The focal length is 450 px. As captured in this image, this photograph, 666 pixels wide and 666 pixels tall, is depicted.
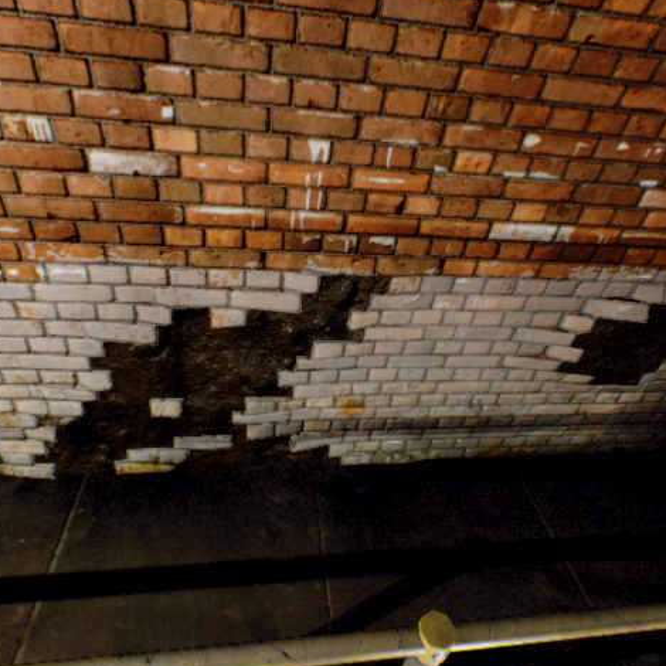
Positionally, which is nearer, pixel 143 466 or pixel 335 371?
pixel 335 371

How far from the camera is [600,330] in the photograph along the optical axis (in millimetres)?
2322

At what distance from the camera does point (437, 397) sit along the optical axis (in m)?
2.53

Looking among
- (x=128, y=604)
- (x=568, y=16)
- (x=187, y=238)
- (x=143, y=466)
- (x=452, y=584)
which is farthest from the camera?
(x=143, y=466)

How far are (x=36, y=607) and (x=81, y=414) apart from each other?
82cm

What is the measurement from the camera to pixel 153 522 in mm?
2314

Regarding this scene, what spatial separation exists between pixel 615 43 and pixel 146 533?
2805 millimetres

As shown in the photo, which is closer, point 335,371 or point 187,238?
point 187,238

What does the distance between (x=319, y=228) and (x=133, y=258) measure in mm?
755

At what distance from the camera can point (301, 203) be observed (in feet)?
5.74

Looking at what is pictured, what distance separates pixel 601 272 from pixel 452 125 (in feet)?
3.61

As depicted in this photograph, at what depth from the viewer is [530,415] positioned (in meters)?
2.73

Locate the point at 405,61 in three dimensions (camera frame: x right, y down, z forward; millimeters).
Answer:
(238, -888, 1462)

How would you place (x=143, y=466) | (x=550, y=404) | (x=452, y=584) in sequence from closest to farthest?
1. (x=452, y=584)
2. (x=143, y=466)
3. (x=550, y=404)

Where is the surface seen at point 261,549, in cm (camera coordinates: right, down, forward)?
(-35, 106, 226)

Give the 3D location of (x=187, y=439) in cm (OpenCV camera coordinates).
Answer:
(-78, 57, 245)

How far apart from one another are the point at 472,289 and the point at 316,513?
142cm

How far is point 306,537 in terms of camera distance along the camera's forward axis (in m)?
2.34

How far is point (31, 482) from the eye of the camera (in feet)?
7.94

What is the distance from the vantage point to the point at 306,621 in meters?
2.02

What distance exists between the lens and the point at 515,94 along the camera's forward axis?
1.58m

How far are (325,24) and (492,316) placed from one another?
4.81ft

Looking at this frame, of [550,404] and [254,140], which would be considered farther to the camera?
[550,404]
